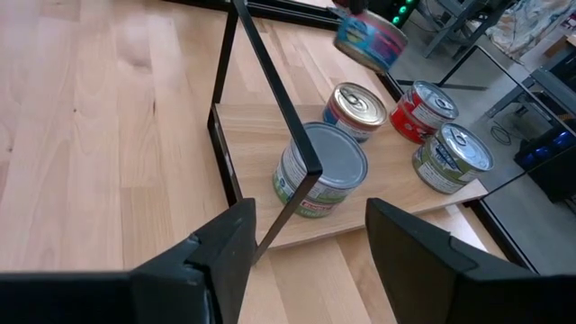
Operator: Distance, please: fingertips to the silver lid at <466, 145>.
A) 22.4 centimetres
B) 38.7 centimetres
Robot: B
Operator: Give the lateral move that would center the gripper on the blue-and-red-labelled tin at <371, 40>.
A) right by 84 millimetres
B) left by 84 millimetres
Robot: A
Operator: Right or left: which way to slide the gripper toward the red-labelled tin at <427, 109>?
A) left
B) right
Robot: B
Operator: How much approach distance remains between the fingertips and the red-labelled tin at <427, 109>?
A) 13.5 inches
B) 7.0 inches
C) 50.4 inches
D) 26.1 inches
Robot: A
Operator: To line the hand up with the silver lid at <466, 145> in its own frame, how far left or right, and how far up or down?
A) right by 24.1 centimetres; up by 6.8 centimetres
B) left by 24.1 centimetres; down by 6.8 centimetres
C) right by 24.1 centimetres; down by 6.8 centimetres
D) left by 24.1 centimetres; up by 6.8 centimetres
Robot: C
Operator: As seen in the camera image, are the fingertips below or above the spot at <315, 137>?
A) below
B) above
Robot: A
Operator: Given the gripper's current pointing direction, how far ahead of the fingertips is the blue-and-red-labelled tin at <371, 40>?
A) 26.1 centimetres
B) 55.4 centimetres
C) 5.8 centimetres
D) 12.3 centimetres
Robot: A
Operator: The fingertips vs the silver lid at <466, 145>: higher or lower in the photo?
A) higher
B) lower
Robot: B
